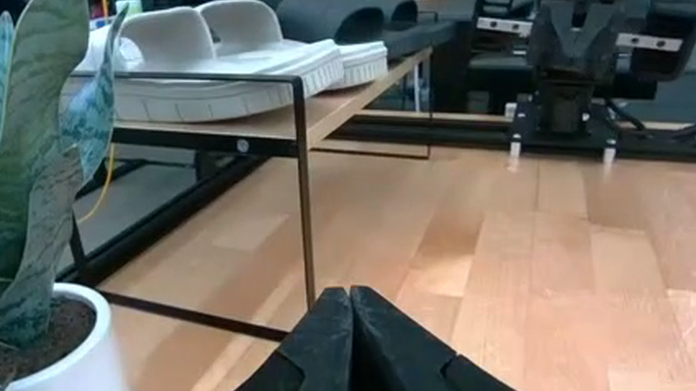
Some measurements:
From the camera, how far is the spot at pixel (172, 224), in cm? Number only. 53.1
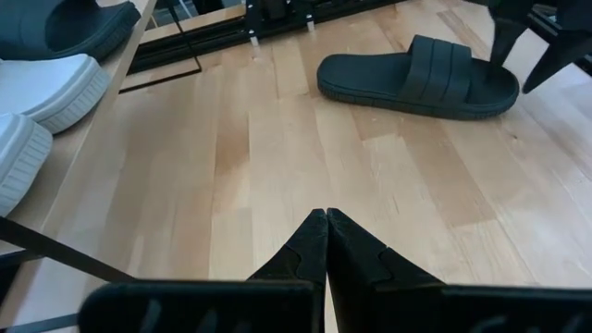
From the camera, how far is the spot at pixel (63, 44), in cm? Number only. 28.2
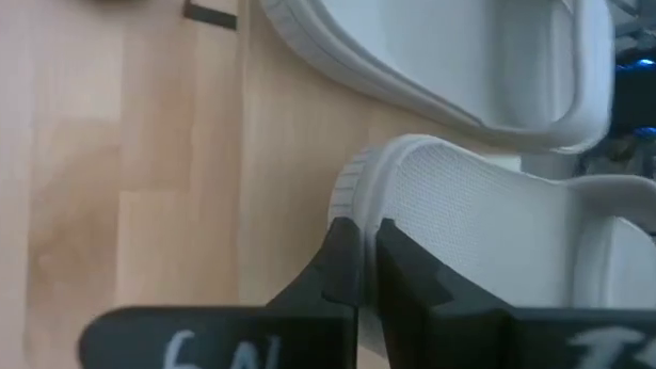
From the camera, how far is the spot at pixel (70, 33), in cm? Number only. 22.0
